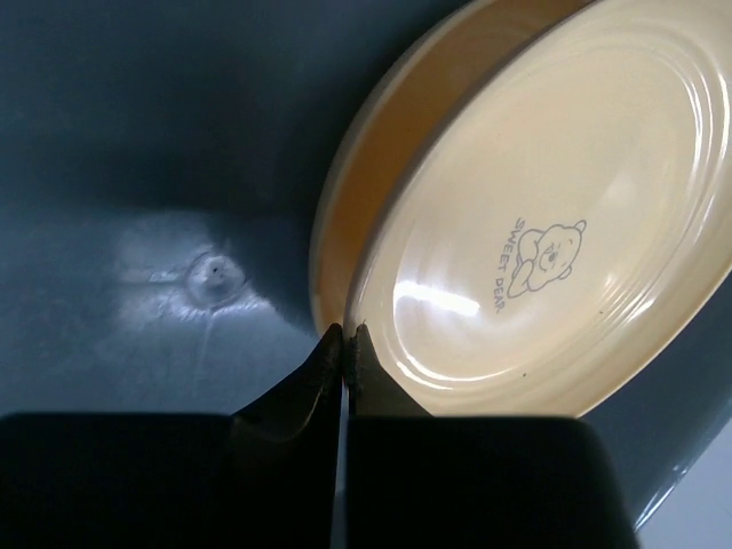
Query: Tell me the distance from the viewpoint to the plate near (549, 229). No need to be exact.
Result: 7 in.
Query: Please determine whether point (695, 215) is closer to the camera than point (113, 124). Write 1 for yes and 0 for no.
Result: 0
Query: Distance of point (695, 215) relative to point (518, 150)? No need to be exact.
Result: 4 in.
Query: Tell me if point (447, 216) is nearer to the camera than 15 in. Write 1 for yes and 0 for no.
Result: 1
Query: Between the plate near (549, 229) and point (447, 216), what's the distance? No need to be exact.
Result: 2 in.
